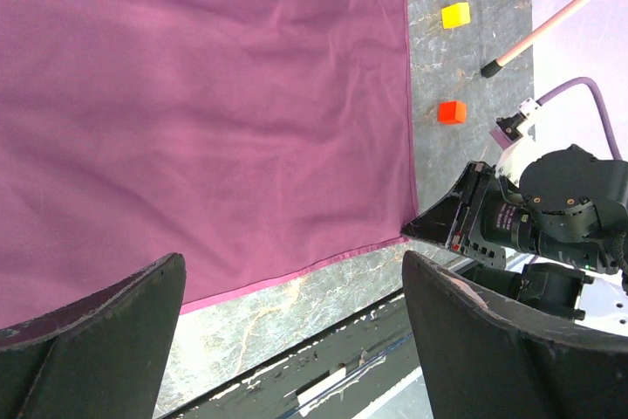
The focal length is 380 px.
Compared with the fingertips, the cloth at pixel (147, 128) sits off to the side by 11.0 cm to the left.
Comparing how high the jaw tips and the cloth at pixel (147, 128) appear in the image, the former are lower.
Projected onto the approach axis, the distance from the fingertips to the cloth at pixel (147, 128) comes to 14.9 cm.
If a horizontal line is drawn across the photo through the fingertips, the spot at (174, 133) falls above it.
